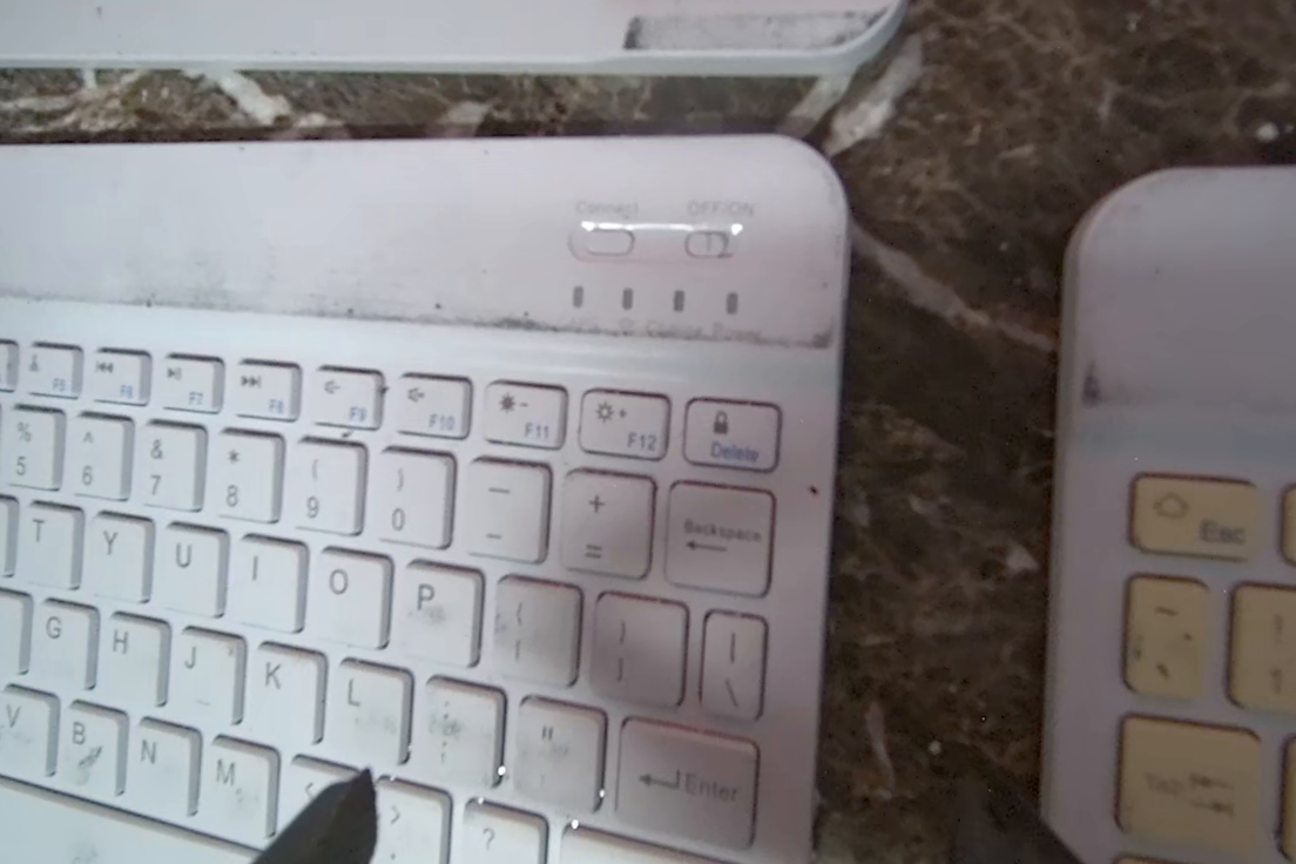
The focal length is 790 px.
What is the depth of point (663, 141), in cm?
12.3
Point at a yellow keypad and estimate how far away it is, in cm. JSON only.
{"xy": [1187, 767], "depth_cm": 10.2}
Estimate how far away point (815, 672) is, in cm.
11.6
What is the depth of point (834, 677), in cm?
11.7
